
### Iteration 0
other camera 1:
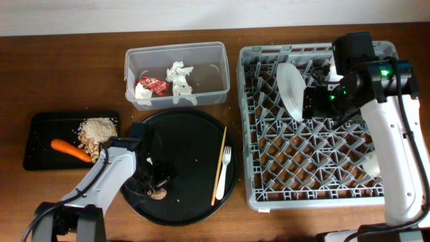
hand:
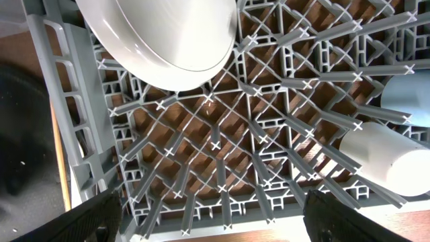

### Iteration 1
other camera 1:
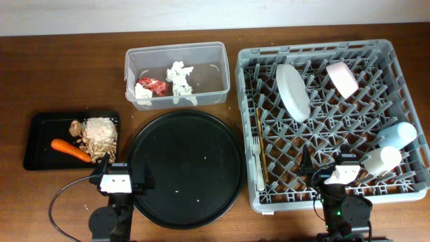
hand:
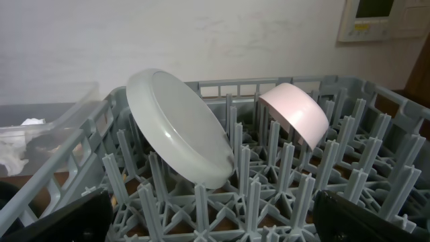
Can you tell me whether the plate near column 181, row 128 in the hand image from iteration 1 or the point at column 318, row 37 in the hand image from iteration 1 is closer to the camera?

plate near column 181, row 128 in the hand image from iteration 1

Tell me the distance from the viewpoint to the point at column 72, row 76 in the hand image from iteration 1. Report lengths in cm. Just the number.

60

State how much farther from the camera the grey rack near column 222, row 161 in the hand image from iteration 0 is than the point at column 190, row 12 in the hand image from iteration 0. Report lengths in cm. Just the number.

12

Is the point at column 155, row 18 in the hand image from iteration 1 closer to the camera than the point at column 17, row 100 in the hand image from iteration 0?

no

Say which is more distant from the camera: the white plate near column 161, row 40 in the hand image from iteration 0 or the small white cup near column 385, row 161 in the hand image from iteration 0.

small white cup

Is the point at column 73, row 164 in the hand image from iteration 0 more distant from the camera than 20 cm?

yes

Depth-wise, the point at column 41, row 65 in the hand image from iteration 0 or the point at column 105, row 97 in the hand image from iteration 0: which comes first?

point at column 41, row 65 in the hand image from iteration 0

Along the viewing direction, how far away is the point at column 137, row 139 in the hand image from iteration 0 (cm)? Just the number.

30

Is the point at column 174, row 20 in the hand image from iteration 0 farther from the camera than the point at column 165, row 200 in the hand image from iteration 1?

no

